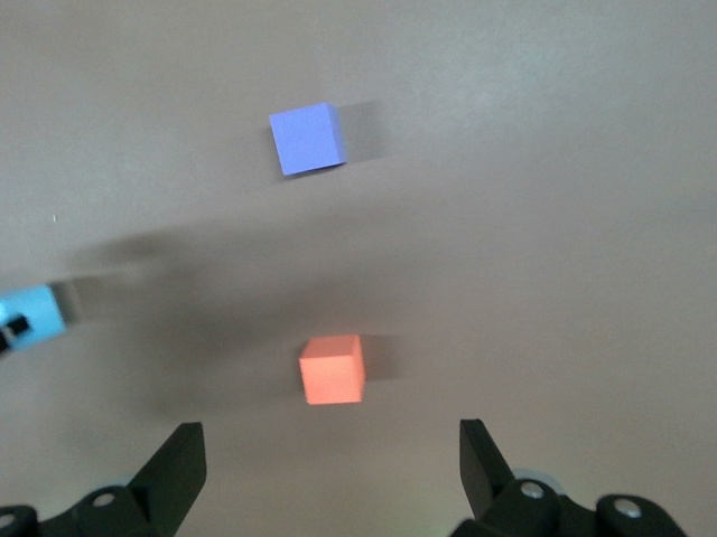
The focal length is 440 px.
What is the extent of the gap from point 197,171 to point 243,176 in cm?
5.6

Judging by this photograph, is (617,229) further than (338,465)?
No

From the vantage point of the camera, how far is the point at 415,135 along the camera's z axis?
47.4 cm

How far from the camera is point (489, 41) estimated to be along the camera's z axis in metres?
0.44

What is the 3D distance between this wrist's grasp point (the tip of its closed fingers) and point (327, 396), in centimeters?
36.1

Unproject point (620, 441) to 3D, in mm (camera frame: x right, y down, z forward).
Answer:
(339, 224, 562)

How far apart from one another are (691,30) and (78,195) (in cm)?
69.5

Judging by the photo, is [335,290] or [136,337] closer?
[335,290]

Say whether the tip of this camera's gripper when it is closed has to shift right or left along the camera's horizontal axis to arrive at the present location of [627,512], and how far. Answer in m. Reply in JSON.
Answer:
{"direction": "right", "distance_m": 0.069}

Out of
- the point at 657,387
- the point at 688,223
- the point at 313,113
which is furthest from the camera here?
the point at 657,387

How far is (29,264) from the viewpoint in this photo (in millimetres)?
565

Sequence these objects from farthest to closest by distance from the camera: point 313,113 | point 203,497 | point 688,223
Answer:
point 203,497
point 688,223
point 313,113

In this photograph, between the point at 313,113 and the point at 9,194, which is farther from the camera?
the point at 9,194

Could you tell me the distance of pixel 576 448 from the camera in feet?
1.87

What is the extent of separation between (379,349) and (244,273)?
0.20 meters

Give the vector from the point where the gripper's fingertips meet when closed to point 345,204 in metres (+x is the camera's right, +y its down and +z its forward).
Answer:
(-0.007, -0.137, 0.340)

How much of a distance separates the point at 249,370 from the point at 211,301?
10.8 centimetres

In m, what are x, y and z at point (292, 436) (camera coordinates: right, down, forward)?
(-0.096, 0.235, 0.609)

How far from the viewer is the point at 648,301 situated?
1.653ft

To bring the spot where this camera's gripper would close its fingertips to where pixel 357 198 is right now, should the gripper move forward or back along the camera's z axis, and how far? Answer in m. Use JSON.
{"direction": "forward", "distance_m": 0.337}

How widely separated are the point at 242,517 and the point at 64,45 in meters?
0.68

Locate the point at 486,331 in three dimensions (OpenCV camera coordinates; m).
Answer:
(0.155, 0.076, 0.535)

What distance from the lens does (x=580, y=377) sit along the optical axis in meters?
0.54

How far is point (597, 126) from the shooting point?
0.45 m

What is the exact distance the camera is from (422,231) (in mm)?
505

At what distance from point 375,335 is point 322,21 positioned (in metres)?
0.36

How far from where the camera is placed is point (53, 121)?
50.7cm
